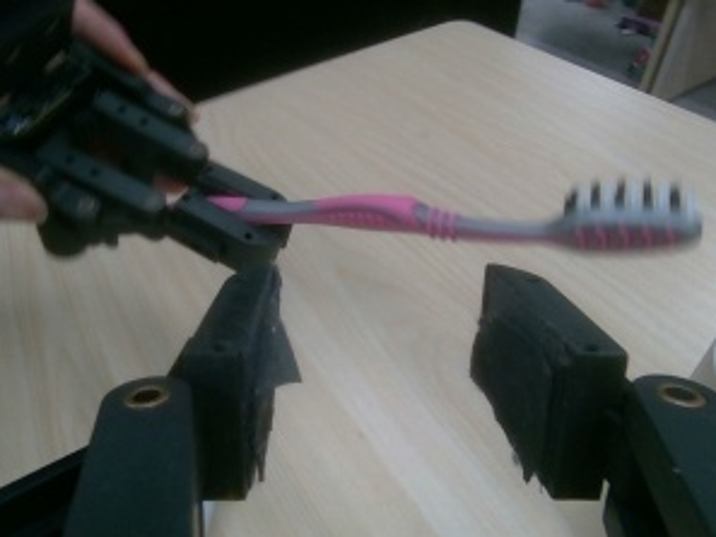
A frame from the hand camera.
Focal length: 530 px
Query: Please tell me the depth of the spot at [644, 388] as seen from the camera. A rough figure will do. Answer in a sentence.
Result: The distance from the camera to the spot at [644, 388] is 7 cm.
Query: what is distance of the spot at [242, 458] to the camera
A rough figure will do. Answer in a sentence.
Result: The spot at [242, 458] appears at a camera distance of 7 cm.
Query: Estimate the camera's range to the spot at [112, 46]. A rough figure will do. Answer in a sentence.
Result: The estimated depth of the spot at [112, 46] from the camera is 20 cm.
Query: Need to know how much deeper the spot at [370, 280] is than the spot at [107, 388]. A rough figure will do. Answer in a sentence.
Result: The depth of the spot at [370, 280] minus the depth of the spot at [107, 388] comes out to 5 cm.
Query: Camera distance of the spot at [353, 22]? A rough figure will do. Answer in a sentence.
Result: Along the camera's viewing axis, the spot at [353, 22] is 143 cm out.
Query: Quick sanity check: the spot at [714, 162] more than 80 cm out from the camera? Return a boolean.
Result: false
Query: Find the real distance, not the image one, between the spot at [112, 46] and the spot at [714, 162]. A rough figure will do. Answer in a sentence.
Result: The distance from the spot at [112, 46] to the spot at [714, 162] is 43 cm.
